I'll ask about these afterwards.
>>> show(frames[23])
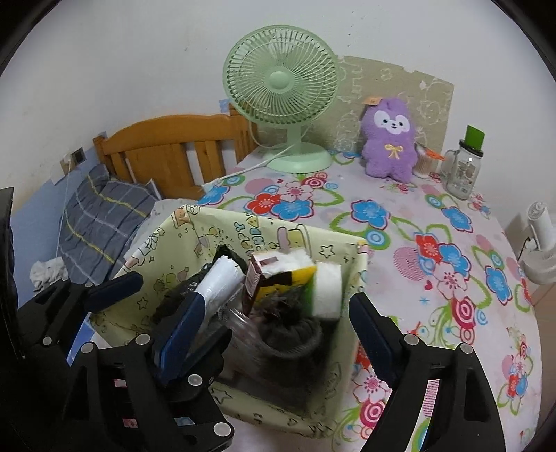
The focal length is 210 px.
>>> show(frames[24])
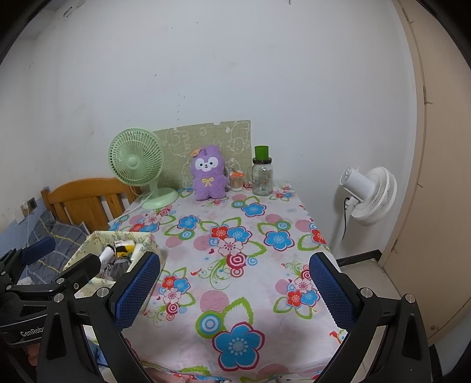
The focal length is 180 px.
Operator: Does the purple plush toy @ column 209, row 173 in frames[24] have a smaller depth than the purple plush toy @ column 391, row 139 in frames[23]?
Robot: Nope
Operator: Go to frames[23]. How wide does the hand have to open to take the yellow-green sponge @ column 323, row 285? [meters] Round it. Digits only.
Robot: 0.03
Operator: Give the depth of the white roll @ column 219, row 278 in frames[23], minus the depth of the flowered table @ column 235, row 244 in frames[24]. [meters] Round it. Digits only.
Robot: -0.30
